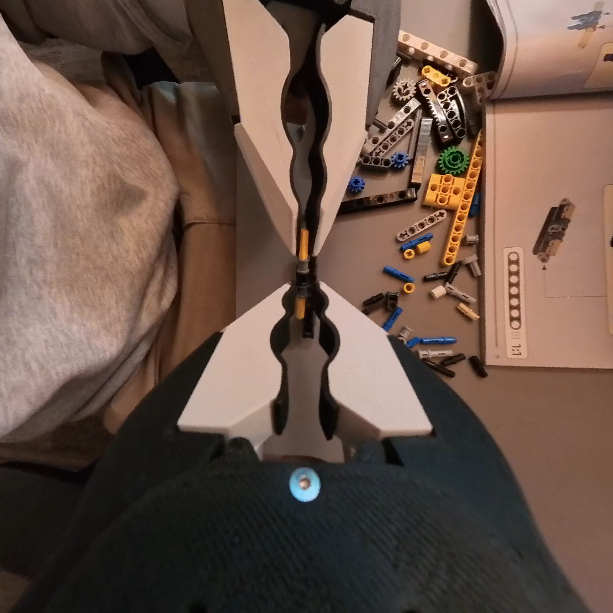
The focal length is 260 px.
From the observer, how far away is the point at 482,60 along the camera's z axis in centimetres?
19.7

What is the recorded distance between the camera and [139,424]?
64 millimetres

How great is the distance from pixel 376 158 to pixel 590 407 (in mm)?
234

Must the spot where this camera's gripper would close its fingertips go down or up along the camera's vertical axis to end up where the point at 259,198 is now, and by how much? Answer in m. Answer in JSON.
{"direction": "up", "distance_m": 0.079}

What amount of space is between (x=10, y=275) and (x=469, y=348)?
0.308 meters

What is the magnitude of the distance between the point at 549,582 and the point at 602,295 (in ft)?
0.713

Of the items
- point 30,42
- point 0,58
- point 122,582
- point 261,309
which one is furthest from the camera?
point 30,42

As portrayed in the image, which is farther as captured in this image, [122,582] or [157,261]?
[157,261]

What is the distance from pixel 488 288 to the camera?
18.7 centimetres

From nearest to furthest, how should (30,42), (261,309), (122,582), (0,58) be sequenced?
(122,582) → (261,309) → (0,58) → (30,42)

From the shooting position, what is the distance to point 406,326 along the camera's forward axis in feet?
0.640

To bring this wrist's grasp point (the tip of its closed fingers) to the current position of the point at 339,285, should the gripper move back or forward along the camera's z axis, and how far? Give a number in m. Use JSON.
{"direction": "forward", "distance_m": 0.057}

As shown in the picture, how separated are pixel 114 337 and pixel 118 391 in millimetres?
97

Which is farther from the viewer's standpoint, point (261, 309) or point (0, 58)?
point (0, 58)

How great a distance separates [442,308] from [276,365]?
162mm

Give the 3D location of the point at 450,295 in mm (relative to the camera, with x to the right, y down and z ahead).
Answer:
(109, -8, 195)

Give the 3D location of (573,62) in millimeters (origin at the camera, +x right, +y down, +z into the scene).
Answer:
(167, -153, 161)

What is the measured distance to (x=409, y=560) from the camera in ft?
0.134

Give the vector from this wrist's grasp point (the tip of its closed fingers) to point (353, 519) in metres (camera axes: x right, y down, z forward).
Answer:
(0.008, 0.052, -0.107)

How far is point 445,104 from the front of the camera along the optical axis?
0.640ft

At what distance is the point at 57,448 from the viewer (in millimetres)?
285

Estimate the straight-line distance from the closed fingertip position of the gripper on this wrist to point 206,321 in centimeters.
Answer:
15.0

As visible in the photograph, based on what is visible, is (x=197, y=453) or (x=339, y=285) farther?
(x=339, y=285)

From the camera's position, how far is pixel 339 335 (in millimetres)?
94

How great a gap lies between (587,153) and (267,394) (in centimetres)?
26.5

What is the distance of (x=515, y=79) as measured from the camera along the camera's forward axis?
16.8 cm

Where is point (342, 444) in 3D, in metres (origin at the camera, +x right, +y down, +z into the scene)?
(0.028, 0.109, 0.203)
